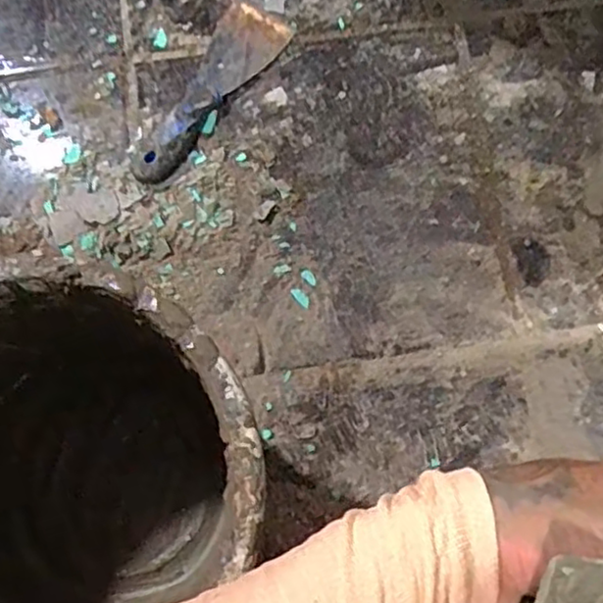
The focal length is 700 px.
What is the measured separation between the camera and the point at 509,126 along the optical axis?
608 mm

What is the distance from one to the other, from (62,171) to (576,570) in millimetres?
525

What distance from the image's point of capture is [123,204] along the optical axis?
59.5 centimetres

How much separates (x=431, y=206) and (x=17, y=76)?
1.288ft

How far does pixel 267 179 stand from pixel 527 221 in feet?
0.75

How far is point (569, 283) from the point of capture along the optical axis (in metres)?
0.58

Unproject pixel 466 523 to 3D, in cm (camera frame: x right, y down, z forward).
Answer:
(6.0, 8.0, 25.1)

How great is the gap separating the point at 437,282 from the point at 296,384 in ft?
0.48

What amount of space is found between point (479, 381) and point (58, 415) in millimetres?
329

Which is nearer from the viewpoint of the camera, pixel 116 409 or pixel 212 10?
pixel 116 409

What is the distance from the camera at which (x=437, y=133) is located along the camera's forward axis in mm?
611

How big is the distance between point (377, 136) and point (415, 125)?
0.118 ft

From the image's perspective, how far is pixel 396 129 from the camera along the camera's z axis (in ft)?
2.01

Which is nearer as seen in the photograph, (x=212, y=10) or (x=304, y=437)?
(x=304, y=437)

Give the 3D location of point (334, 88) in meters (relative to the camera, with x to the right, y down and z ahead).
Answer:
(0.030, -0.192, 0.620)

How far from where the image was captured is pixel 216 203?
60.2cm

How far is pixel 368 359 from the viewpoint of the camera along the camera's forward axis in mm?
575

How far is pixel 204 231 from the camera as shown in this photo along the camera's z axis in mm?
596

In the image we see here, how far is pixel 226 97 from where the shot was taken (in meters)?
0.61

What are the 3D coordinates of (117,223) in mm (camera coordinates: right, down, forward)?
(-154, -66, 587)

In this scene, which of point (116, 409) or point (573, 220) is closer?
point (116, 409)
